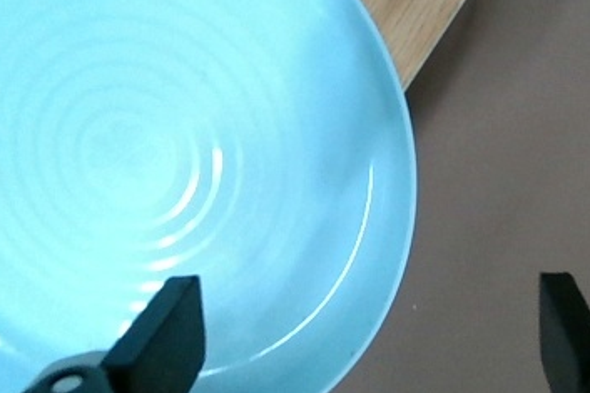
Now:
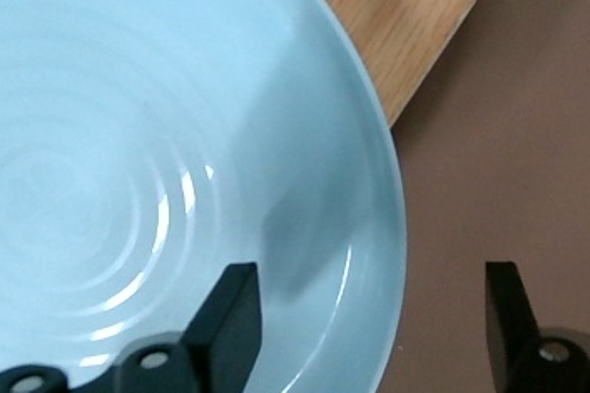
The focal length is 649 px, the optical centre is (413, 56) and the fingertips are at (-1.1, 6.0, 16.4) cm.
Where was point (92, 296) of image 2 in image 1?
[159, 232]
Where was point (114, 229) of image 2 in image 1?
[178, 176]
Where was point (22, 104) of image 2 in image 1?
[103, 73]
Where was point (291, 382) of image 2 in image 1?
[322, 303]
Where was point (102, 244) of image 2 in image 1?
[168, 189]
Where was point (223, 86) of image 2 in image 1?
[267, 58]
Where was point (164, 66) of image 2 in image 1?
[219, 41]
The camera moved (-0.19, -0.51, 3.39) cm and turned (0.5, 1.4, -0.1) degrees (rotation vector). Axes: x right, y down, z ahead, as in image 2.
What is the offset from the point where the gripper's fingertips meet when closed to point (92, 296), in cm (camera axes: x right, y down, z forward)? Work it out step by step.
Match in image 1: (159, 232)
Lens distortion: small
Corrected for the turn = (159, 232) rotated by (-0.5, -1.4, 0.1) degrees = (140, 239)
Shift in y = 239 − 296 = -57 px
Pixels from centre = 239 − 56 = 183 px
Depth = (focal length × move down − pixels from centre × move ahead) / shift = (649 × (-0.51) − 183 × 3.39) / (-57) = (-330.99 − 620.37) / (-57) = -951.36 / (-57) = 16.7 cm
Right of the camera ≈ -8.4 cm
Down from the camera ≈ 6.3 cm
From the fingertips = (right, down, depth) − fingertips = (-8.4, 6.3, 16.7) − (-1.1, 6.0, 16.4) = (-7.3, 0.3, 0.3) cm
Is that point where the fingertips would close? no
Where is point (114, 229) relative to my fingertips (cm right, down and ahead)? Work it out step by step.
Match in image 1: (178, 176)
Lens distortion: small
Corrected for the turn = (178, 176) rotated by (-0.5, -1.4, 0.1) degrees = (159, 183)
Shift in y = 183 − 229 = -46 px
Pixels from centre = 183 − 56 = 127 px
Depth = (focal length × move down − pixels from centre × move ahead) / shift = (649 × (-0.51) − 127 × 3.39) / (-46) = (-330.99 − 430.53) / (-46) = -761.52 / (-46) = 16.6 cm
Right of the camera = (x − centre x) × depth / focal length = (114 − 413) × 16.6 / 649 = -7.6 cm
Down from the camera = (y − centre y) × depth / focal length = (229 − 56) × 16.6 / 649 = 4.4 cm
From the fingertips = (right, down, depth) − fingertips = (-7.6, 4.4, 16.6) − (-1.1, 6.0, 16.4) = (-6.5, -1.6, 0.2) cm
Is that point where the fingertips would close? no
